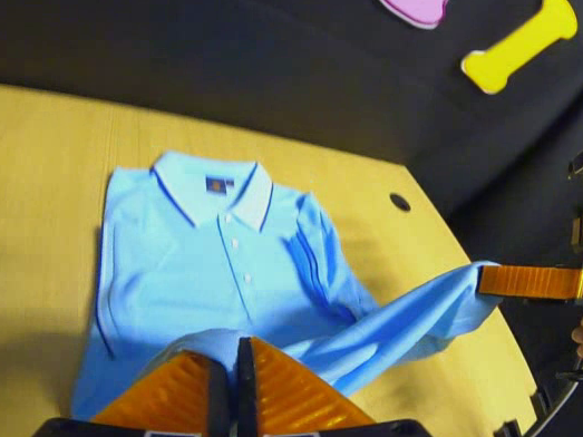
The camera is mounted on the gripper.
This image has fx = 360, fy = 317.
depth of the spot at column 8, row 210 (centimeters) = 28.0
the spot at column 518, row 98 camera distance (centimeters) = 61.4
the spot at column 295, row 336 depth (from camera) (centimeters) = 36.1
3D distance between the spot at column 518, row 98 and the spot at column 430, row 389 (centimeters) = 64.7
true distance the spot at column 8, row 210 to the spot at column 318, row 95 (centimeters) = 46.0
the spot at column 318, row 95 vs the spot at column 430, row 389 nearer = spot at column 430, row 389
